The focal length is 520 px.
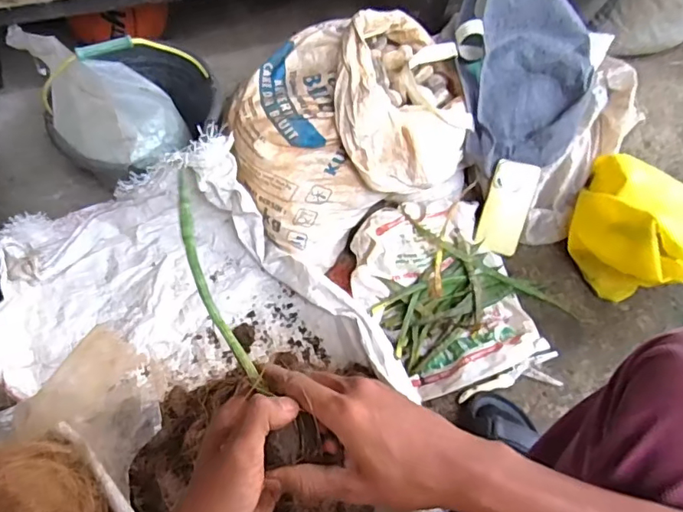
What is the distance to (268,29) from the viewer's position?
1.210 m

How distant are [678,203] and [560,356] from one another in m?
0.306

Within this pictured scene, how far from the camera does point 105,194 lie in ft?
3.070

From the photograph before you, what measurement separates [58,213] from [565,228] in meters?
0.932

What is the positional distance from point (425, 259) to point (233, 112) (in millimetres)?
414

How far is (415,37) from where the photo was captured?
905 millimetres

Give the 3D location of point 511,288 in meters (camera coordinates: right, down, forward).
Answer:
(0.289, 0.056, 0.934)

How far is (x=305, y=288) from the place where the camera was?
0.854m

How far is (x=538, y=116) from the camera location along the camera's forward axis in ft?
3.113

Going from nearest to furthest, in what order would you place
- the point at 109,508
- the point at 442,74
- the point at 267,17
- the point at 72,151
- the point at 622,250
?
the point at 109,508 → the point at 72,151 → the point at 622,250 → the point at 442,74 → the point at 267,17

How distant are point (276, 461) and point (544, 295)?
72.8cm

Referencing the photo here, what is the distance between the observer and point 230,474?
0.307 meters

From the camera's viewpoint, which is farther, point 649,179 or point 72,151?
point 649,179

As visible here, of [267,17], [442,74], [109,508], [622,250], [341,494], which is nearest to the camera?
[341,494]

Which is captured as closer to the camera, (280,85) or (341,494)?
(341,494)

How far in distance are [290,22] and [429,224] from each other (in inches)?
24.49

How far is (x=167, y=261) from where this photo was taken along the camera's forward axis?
89.5cm

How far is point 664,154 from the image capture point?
3.705 feet

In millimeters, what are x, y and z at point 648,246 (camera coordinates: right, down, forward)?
(439, -14, 798)

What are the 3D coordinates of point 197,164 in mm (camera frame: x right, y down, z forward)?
(-217, -137, 757)

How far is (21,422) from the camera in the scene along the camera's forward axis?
67.3cm

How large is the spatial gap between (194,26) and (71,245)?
555 mm

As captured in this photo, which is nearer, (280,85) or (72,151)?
(72,151)
